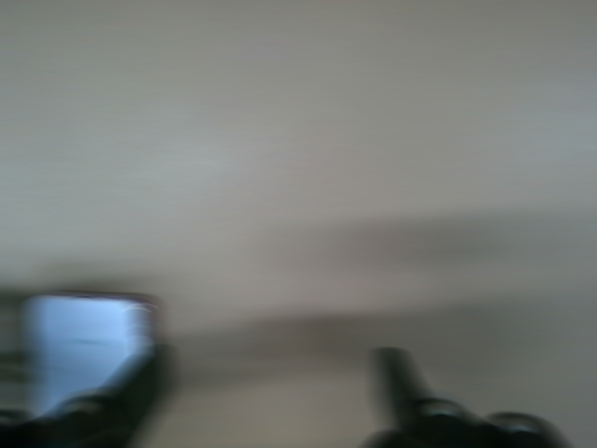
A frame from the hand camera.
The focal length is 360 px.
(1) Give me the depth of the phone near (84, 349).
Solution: The depth is 24.0 cm.
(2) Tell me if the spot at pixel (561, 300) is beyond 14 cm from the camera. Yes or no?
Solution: Yes
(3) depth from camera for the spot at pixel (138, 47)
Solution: About 24.0 cm.
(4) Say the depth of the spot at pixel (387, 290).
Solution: The spot at pixel (387, 290) sits about 23.9 cm away.
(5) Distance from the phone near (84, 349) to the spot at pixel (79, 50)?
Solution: That's roughly 20.2 cm.
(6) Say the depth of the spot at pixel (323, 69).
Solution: The depth is 23.3 cm.
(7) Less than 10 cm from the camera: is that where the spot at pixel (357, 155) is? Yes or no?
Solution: No
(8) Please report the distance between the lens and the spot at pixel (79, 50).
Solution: About 24.3 cm from the camera.
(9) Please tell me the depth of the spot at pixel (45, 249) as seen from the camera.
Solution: 25.4 cm from the camera.
